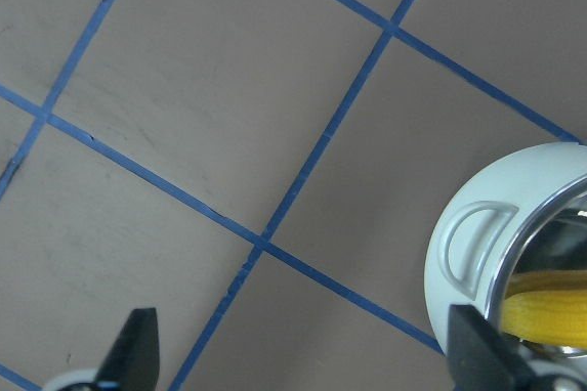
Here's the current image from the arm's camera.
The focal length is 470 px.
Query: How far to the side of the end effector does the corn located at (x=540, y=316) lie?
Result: 208 millimetres right
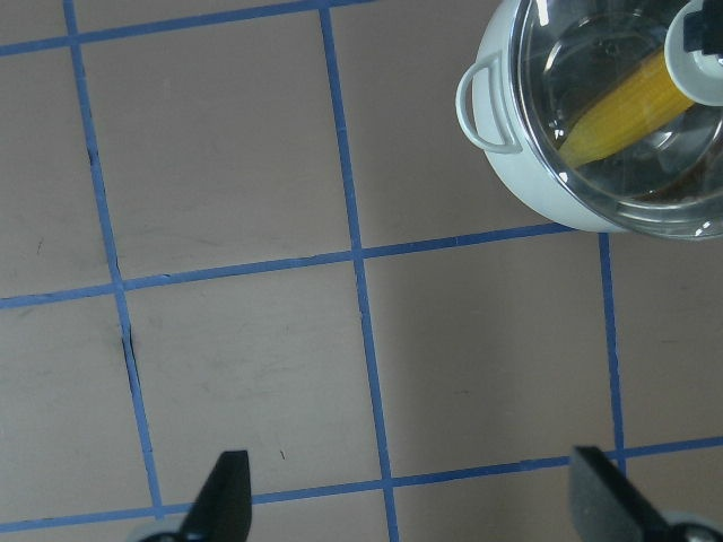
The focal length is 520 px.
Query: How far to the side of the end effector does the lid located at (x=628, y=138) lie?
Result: 199 millimetres right
